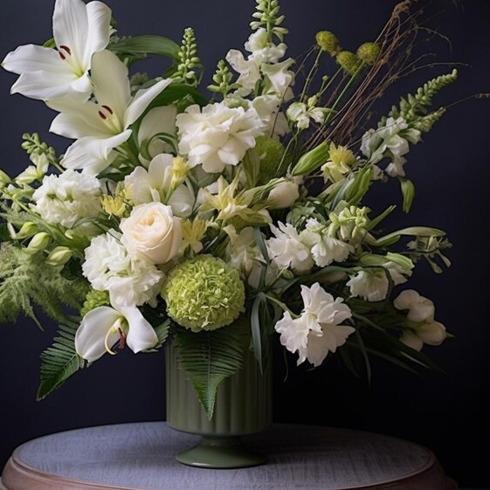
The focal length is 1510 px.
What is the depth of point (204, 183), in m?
1.82
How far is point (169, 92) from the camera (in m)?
1.81
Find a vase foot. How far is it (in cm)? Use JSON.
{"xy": [220, 454], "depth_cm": 183.9}
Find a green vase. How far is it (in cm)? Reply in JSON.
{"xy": [227, 414], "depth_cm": 182.5}
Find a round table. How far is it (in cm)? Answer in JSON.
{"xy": [161, 467], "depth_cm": 182.4}
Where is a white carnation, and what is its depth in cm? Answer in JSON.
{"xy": [217, 134], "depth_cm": 174.6}
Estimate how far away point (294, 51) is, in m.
2.20
